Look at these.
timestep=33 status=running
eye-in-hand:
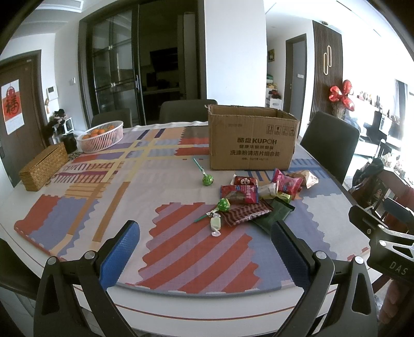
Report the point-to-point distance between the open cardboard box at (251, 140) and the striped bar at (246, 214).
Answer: approx. 183 mm
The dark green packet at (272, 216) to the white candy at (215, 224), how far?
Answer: approx. 110 mm
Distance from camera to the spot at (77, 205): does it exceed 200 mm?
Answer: yes
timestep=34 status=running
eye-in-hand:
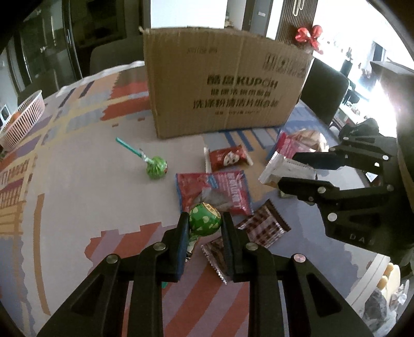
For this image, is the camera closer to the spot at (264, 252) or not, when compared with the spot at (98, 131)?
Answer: yes
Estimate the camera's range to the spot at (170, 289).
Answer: approx. 123 mm
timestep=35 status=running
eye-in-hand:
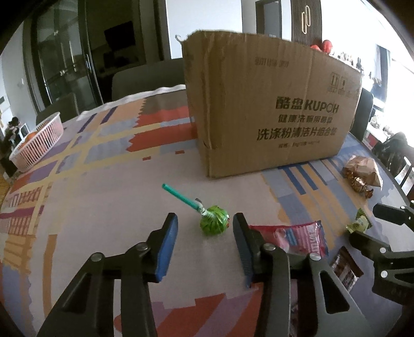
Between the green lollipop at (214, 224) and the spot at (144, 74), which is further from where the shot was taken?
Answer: the spot at (144, 74)
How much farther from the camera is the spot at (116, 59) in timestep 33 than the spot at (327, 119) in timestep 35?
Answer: 1097 mm
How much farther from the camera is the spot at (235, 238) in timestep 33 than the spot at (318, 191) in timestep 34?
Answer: 151 mm
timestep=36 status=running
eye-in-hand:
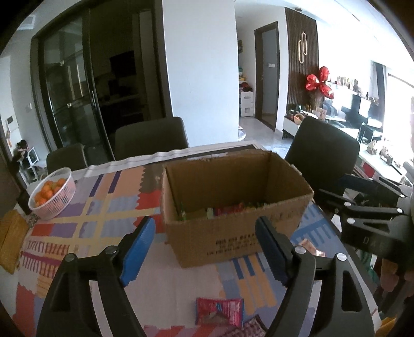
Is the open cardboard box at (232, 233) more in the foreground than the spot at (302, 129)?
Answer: yes
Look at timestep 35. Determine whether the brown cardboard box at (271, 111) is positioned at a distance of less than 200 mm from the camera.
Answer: yes
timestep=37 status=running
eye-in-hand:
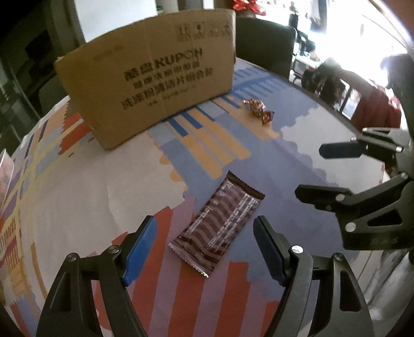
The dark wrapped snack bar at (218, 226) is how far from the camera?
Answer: approx. 136 mm
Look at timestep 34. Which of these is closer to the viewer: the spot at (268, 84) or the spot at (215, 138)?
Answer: the spot at (268, 84)
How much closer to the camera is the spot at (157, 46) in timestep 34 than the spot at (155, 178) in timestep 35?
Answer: 80 mm
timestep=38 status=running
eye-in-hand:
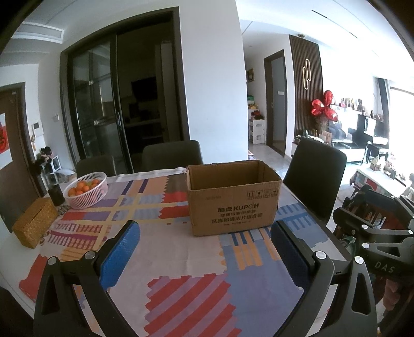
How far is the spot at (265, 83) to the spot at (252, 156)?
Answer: approx. 2028 mm
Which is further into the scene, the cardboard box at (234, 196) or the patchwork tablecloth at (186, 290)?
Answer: the cardboard box
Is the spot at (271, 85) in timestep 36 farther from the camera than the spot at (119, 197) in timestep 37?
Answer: yes
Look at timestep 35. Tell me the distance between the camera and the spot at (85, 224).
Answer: approx. 145 mm
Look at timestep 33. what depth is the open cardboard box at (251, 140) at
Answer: approx. 368 mm
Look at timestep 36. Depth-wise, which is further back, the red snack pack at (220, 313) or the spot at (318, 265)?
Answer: the red snack pack at (220, 313)
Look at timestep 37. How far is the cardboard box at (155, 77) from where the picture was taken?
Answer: approx. 157 mm
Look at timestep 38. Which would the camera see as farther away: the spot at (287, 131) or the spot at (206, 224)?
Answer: the spot at (287, 131)
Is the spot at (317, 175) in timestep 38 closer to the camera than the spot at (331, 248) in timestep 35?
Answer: no
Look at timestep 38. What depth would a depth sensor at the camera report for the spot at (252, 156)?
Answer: approx. 2306 mm
